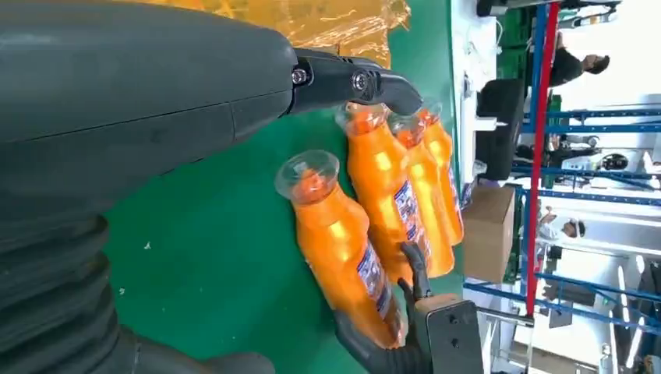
At which pixel can you see a bottle, and how far away, in cm? (Use "missing" if it's out of view.)
Answer: [335, 242], 34.2 centimetres
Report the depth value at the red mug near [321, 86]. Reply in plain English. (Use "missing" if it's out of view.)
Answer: missing
Depth to pixel [304, 149], please. Reply in plain English.
Answer: Looks like 36.5 centimetres.
